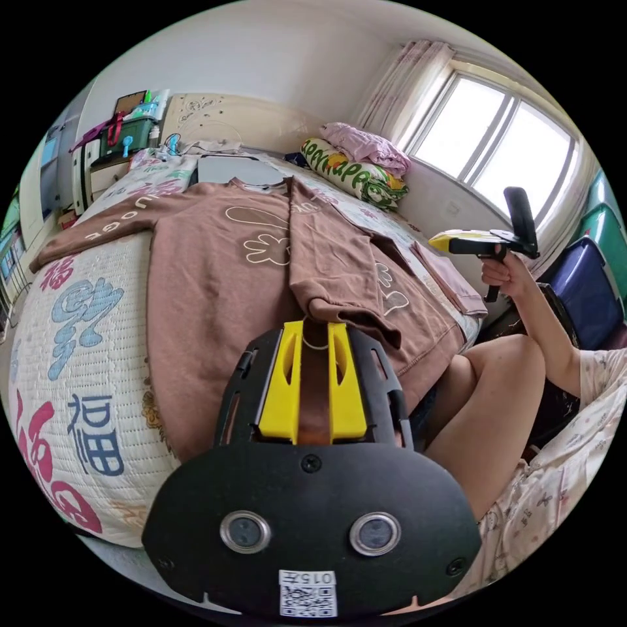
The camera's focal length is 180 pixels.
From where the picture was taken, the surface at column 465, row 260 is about 1.159 m away.
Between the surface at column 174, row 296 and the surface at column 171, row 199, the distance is 0.416 m.
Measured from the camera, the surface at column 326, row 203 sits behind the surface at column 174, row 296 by 0.397 m.
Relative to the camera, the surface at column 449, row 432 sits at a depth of 0.280 m.
